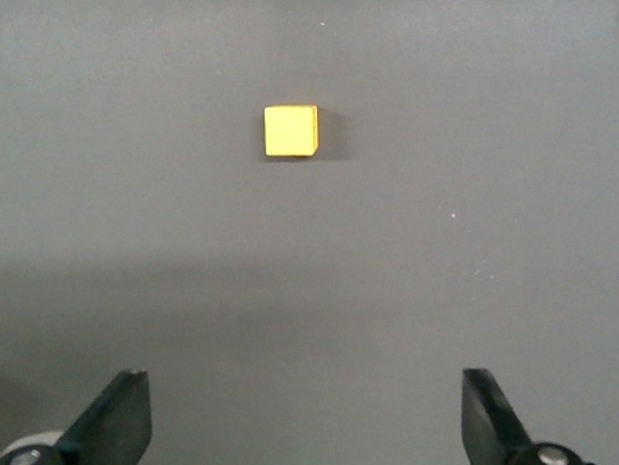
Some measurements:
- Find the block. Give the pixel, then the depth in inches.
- <290, 129>, 21.6 inches
